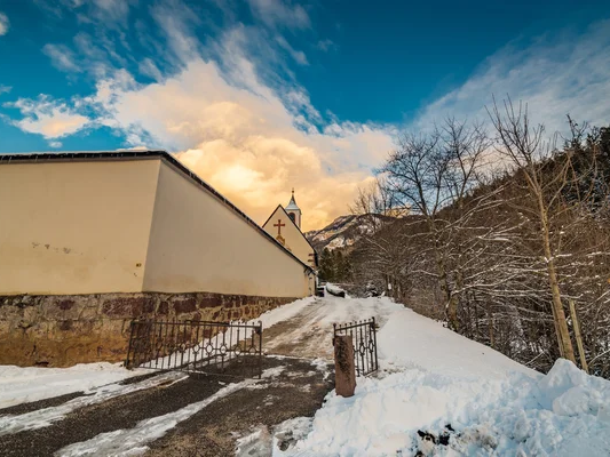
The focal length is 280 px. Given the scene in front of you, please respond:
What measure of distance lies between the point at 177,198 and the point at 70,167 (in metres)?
2.38

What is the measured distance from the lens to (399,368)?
5593mm

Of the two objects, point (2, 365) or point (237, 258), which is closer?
point (2, 365)

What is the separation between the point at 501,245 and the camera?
10527 millimetres

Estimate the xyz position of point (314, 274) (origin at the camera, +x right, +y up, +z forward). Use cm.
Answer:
(101, -470, 2867)

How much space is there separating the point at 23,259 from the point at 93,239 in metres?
1.52

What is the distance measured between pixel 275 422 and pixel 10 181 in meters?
8.21

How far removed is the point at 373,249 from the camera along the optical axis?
77.1ft

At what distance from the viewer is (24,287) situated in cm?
640

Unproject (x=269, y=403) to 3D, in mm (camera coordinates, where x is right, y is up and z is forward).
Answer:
(-501, -2551, 4150)

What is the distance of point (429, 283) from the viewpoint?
53.0 feet

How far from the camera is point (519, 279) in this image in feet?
32.3

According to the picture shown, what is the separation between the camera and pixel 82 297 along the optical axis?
20.5 feet

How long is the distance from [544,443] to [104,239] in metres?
7.89

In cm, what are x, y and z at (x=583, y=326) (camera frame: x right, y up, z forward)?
(935, -329, 912)

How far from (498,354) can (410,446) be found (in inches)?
254

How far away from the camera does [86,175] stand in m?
6.97

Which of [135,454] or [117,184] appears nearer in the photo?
[135,454]

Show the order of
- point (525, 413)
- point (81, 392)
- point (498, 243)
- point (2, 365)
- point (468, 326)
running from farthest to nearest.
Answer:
point (468, 326) > point (498, 243) > point (2, 365) > point (81, 392) > point (525, 413)

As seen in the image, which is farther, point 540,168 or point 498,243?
point 498,243

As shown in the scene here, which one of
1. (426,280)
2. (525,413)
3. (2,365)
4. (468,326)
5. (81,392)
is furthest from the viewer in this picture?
(426,280)

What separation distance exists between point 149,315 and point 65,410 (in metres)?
2.64

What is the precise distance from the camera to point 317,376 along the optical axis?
5.39 metres
